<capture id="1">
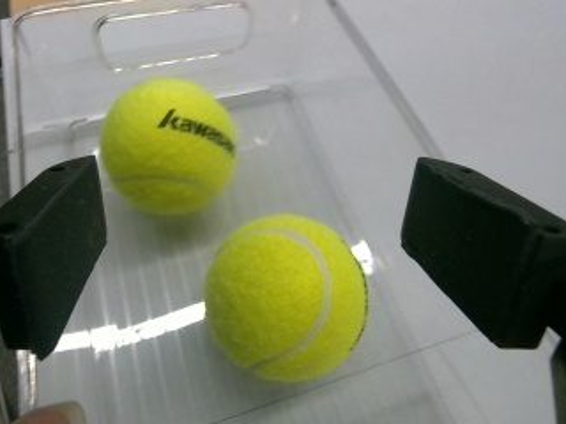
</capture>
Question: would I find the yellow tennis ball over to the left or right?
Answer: left

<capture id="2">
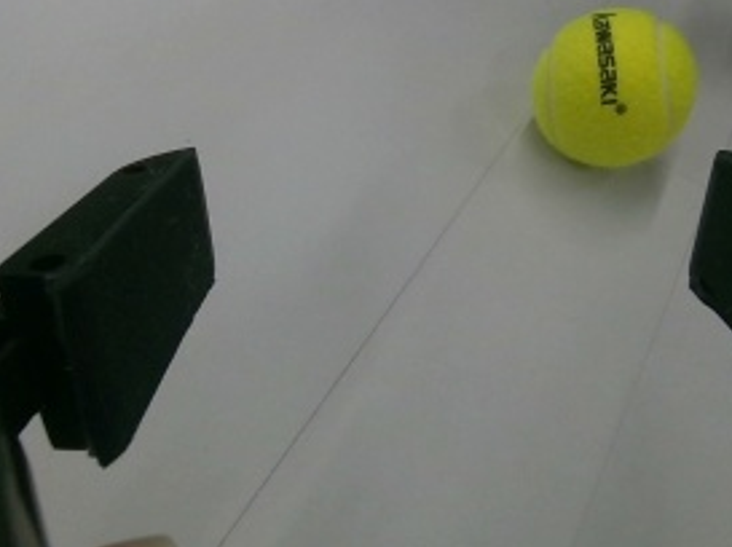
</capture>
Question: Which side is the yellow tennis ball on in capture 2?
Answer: right

